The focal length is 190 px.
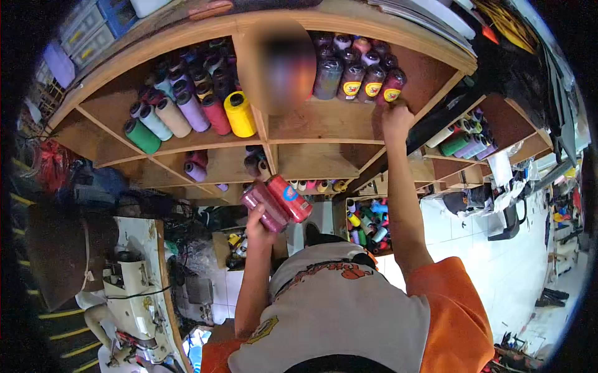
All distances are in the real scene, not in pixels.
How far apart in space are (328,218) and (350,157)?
0.708 metres

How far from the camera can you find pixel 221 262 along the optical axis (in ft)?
3.233

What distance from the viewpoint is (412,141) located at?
17.67 inches

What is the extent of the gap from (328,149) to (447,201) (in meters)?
1.536

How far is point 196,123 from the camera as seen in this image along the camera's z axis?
14.34 inches

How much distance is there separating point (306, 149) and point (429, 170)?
0.623 metres

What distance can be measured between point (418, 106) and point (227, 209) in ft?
4.772

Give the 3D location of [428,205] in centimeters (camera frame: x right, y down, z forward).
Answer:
(108.6, 12.0, 141.0)

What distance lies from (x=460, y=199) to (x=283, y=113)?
6.573 feet

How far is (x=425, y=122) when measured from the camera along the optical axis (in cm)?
40.7

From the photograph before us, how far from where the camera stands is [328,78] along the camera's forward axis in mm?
367

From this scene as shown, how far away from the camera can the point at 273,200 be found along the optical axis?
0.379 metres

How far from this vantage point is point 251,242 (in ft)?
1.204

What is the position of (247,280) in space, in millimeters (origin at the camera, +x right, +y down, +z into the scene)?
(-117, 188, 359)

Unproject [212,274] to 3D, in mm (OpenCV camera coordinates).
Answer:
(-606, 556, 1091)

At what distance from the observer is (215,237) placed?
998 mm

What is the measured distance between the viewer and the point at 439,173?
0.996 meters

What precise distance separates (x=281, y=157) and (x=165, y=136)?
1.560 feet
